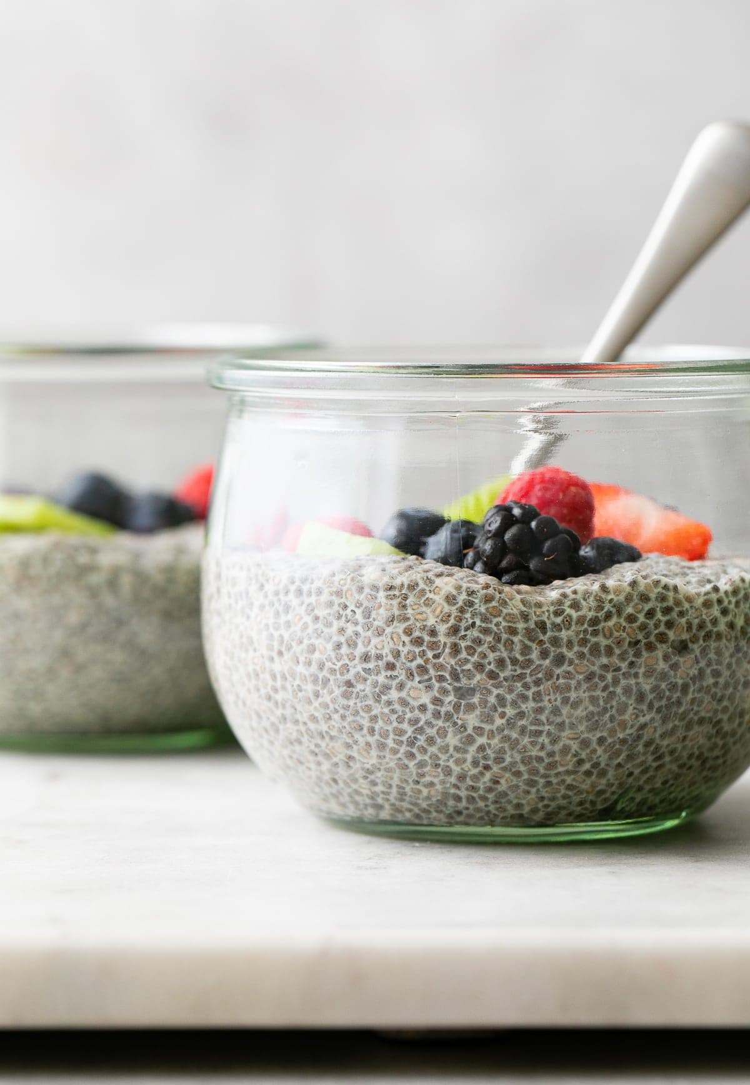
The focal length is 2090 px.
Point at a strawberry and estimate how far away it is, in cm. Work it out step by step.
Location: (647, 524)
Opposite edges: (594, 501), (708, 548)
Apparent span = √((708 - 594)² + (548 - 501)²) = 123 px
True span ≈ 2.2 cm
Distance from the camera = focal length × true span / apparent span = 2090 × 2.2 / 123 = 37.4 cm
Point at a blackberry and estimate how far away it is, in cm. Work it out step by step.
Location: (524, 547)
Opposite edges: (477, 537), (577, 557)
Apparent span = √((577 - 477)² + (557 - 537)²) = 102 px
True span ≈ 1.8 cm
Distance from the camera = focal length × true span / apparent span = 2090 × 1.8 / 102 = 36.9 cm
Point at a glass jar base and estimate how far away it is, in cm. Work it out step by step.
Location: (518, 834)
Opposite edges: (332, 824), (694, 814)
Apparent span = √((694 - 332)² + (824 - 814)²) = 362 px
True span ≈ 6.6 cm
Distance from the camera = focal length × true span / apparent span = 2090 × 6.6 / 362 = 38.1 cm
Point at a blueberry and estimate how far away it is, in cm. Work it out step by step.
Location: (94, 497)
Opposite edges: (60, 487), (127, 508)
Apparent span = √((127 - 60)² + (508 - 487)²) = 70 px
True span ≈ 1.6 cm
Distance from the camera = focal length × true span / apparent span = 2090 × 1.6 / 70 = 47.8 cm
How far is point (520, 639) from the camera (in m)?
0.359
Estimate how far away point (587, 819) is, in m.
0.378
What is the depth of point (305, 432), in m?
0.382
